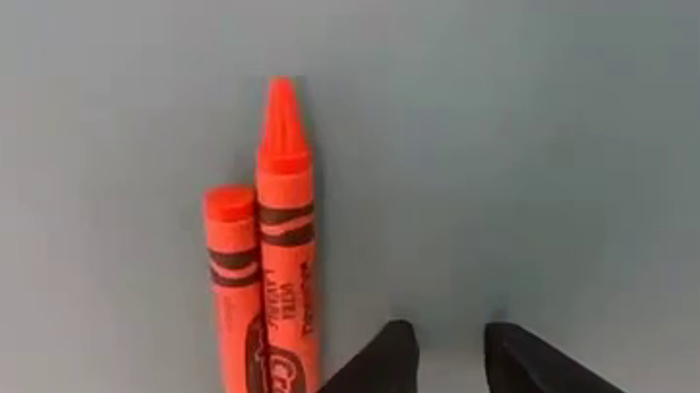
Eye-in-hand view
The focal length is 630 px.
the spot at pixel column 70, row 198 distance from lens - 110 millimeters.
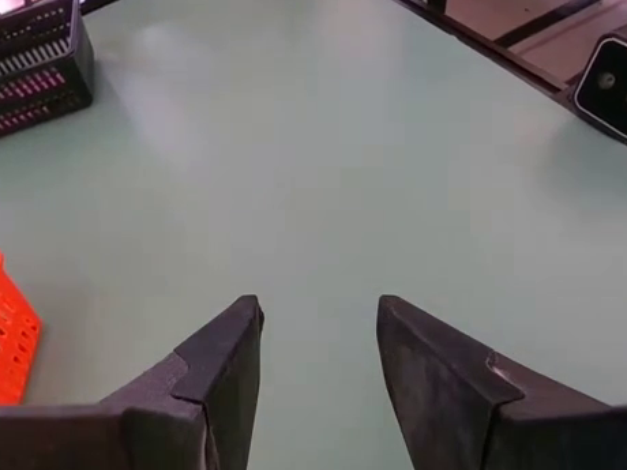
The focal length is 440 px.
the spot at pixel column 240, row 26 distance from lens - 404 millimeters.
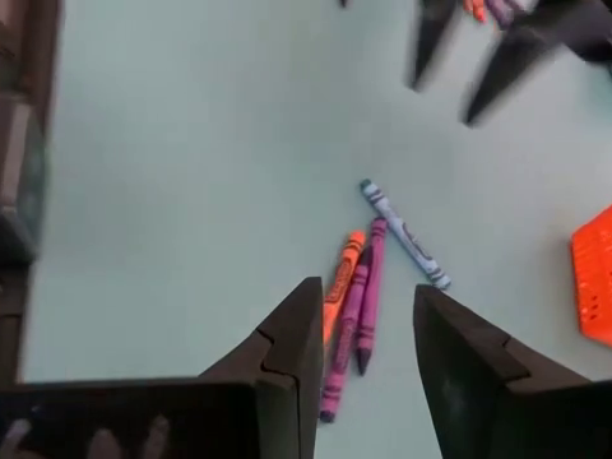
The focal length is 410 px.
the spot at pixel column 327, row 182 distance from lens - 248 millimeters.
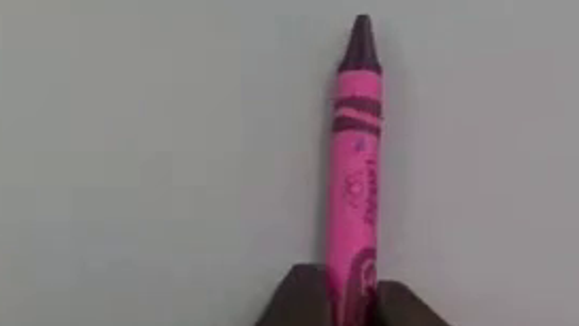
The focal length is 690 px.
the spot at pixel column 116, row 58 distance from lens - 97 millimeters.
